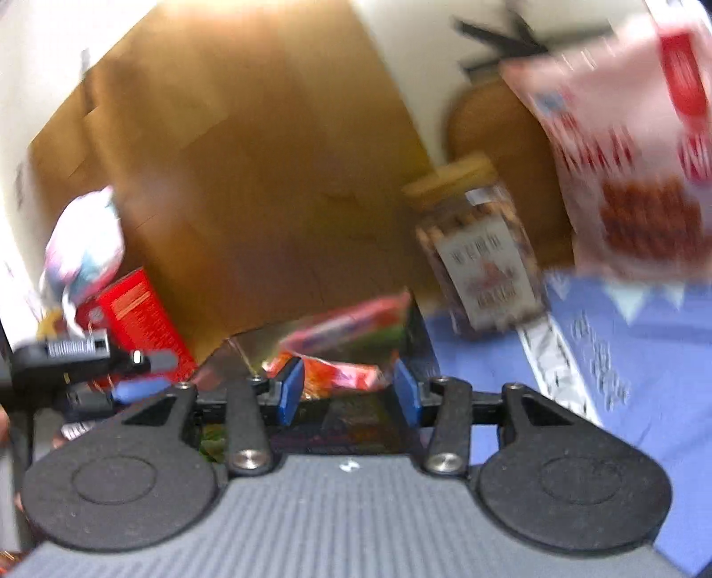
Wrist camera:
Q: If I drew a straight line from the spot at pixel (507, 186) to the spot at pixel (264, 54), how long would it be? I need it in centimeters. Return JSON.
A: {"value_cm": 28.9}
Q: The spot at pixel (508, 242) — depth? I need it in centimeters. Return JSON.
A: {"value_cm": 24.0}
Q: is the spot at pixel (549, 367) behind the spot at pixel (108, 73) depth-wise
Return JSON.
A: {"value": false}
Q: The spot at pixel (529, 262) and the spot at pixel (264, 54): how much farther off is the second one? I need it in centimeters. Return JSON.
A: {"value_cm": 3.9}
